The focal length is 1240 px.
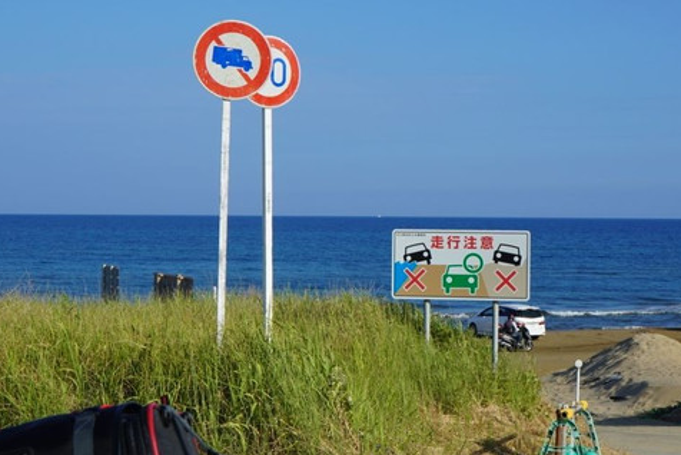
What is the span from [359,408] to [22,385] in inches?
102

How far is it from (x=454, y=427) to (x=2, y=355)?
3913 millimetres

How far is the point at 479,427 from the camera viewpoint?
1147 centimetres

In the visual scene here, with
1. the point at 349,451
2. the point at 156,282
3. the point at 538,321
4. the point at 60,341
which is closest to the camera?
the point at 349,451

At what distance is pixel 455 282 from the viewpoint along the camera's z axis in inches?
555

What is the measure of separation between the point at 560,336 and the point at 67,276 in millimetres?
30290

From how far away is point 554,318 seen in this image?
197 feet

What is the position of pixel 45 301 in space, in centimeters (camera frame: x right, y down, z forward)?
(-330, 83, 1416)

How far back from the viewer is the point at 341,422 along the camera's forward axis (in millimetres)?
9037

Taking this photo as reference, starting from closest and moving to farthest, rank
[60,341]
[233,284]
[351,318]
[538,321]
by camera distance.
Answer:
[60,341] → [351,318] → [233,284] → [538,321]

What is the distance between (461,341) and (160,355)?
4.43 metres

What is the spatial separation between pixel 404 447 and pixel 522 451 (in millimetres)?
2411

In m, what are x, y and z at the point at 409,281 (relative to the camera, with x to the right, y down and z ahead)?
(0.79, 0.61, 14.13)

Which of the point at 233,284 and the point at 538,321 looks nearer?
the point at 233,284

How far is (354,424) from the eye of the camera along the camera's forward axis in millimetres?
9038

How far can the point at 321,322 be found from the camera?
41.4 feet

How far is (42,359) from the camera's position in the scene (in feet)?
32.4

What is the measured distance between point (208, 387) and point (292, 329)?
1.51 m

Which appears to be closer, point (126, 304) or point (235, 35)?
point (235, 35)

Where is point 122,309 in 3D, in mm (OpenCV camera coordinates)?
(-2238, 853, 12935)

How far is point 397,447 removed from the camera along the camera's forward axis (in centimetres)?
922

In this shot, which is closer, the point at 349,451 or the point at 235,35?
the point at 349,451

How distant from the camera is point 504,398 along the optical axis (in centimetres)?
1250
